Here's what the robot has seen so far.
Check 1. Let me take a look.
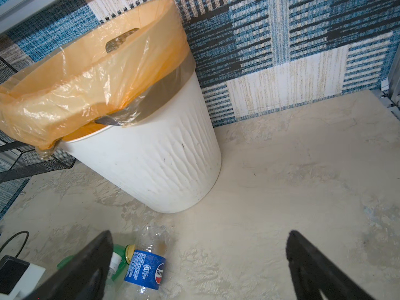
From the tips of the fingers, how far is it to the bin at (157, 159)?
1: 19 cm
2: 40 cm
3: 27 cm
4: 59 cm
1
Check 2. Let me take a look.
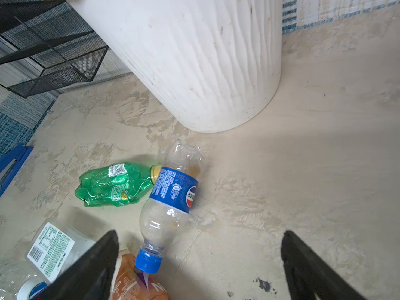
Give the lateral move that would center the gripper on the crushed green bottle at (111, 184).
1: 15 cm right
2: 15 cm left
2
